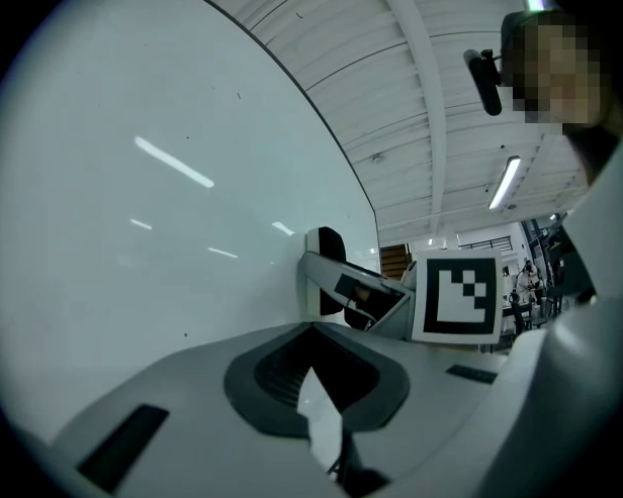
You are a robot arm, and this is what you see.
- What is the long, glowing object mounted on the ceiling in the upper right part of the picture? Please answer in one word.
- Light
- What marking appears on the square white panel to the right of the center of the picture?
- The panel bears a black-and-white, blocky square pattern that resembles a fiducial marker.
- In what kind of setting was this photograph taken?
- It was taken indoors, in a large room with a high white ceiling and a glossy white board on the left.
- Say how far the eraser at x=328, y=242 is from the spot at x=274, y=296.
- approximately 93 millimetres
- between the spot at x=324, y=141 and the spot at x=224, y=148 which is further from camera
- the spot at x=324, y=141
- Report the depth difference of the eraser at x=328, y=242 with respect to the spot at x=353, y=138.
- approximately -1228 millimetres
